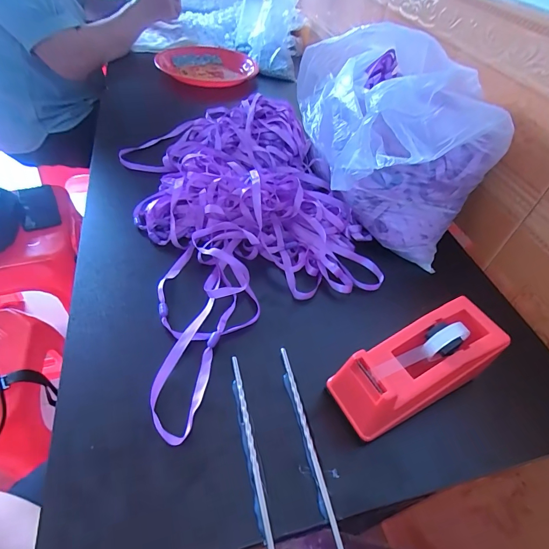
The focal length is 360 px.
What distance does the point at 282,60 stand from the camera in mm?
1006

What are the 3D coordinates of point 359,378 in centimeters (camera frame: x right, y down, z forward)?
(6.8, 8.3, 28.9)

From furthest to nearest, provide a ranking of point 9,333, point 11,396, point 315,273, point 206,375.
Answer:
point 9,333, point 11,396, point 315,273, point 206,375

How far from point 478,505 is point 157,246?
63.4 cm

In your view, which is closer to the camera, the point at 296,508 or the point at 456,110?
the point at 296,508

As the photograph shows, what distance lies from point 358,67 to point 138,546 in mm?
556

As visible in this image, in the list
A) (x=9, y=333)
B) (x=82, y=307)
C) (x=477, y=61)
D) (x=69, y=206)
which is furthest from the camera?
(x=69, y=206)

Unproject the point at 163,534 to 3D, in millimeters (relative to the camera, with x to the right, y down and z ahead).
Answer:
(-77, 180, 250)

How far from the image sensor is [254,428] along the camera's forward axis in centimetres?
30.4

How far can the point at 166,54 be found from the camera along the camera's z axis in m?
0.94

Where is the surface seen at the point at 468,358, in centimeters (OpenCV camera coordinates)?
(16.2, 7.0, 30.2)

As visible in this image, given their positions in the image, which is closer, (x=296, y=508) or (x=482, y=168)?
(x=296, y=508)

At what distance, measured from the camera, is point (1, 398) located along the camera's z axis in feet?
1.89

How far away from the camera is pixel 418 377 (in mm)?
298

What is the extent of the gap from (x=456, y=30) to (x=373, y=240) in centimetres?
32.4

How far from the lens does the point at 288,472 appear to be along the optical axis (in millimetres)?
285

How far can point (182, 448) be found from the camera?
0.950 feet

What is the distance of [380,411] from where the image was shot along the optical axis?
28.5cm

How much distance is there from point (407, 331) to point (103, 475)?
0.27 m

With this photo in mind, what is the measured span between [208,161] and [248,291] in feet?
0.72

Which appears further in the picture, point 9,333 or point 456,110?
point 9,333

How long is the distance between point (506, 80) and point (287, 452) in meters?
0.51

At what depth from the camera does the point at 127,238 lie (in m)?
0.46
